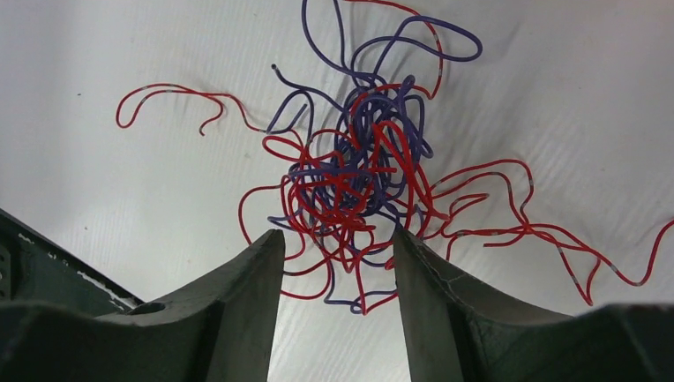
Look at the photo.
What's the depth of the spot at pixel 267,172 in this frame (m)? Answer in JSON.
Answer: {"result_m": 0.222}
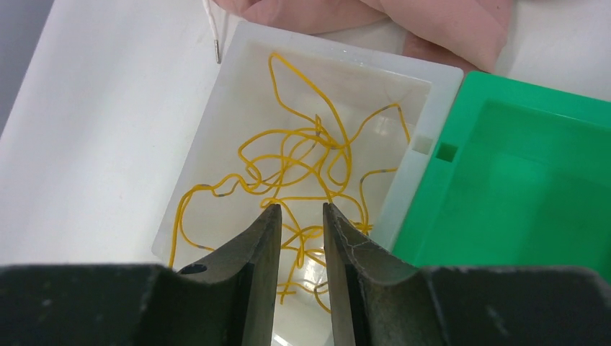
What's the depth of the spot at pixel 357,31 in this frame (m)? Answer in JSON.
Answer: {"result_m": 0.228}
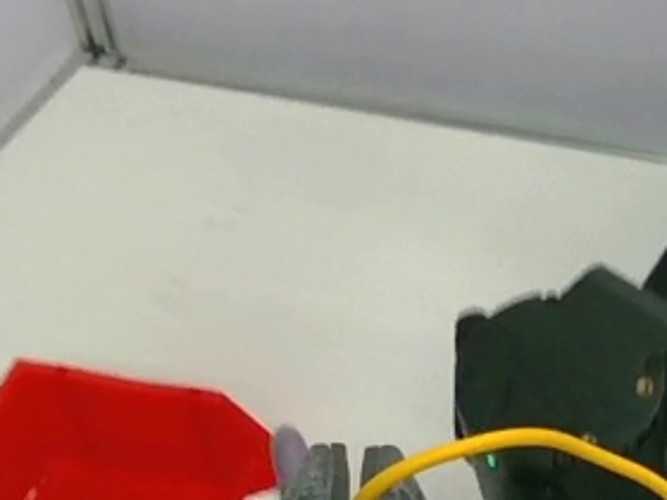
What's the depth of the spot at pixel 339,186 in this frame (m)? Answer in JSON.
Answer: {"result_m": 0.862}
